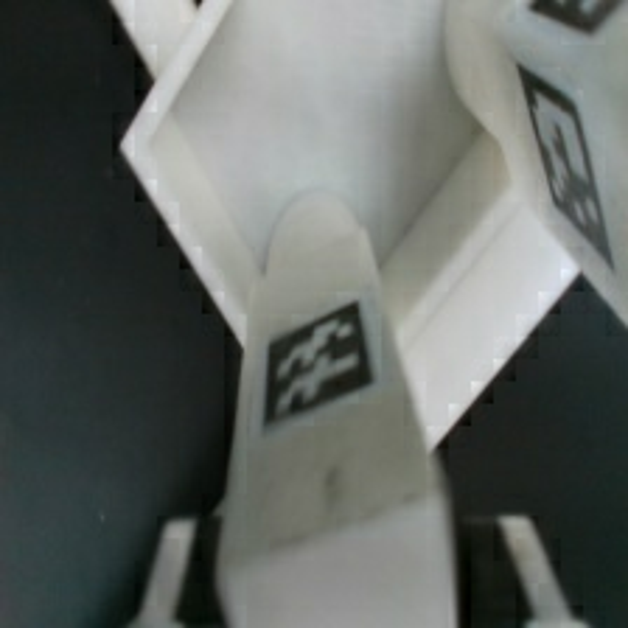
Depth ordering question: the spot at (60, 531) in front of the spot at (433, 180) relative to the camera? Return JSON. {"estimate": false}
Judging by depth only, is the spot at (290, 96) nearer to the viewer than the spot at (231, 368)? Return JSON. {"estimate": true}
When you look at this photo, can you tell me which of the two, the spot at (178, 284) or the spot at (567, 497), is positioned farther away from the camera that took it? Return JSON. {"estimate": "spot at (567, 497)"}
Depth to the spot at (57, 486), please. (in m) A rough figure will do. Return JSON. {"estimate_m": 0.16}
